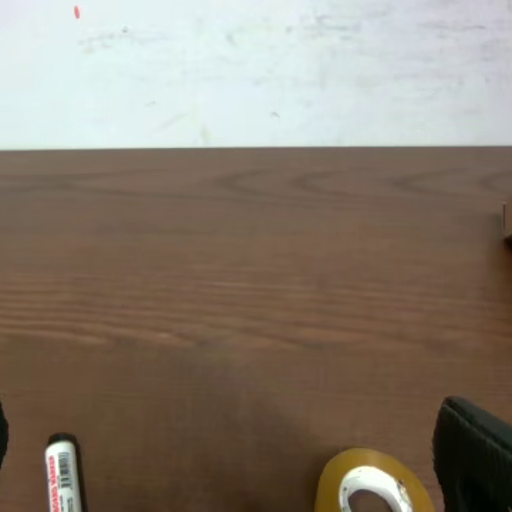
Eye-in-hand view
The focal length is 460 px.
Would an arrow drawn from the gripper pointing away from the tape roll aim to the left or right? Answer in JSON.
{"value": "left"}

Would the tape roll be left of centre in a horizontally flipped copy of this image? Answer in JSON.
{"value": "yes"}

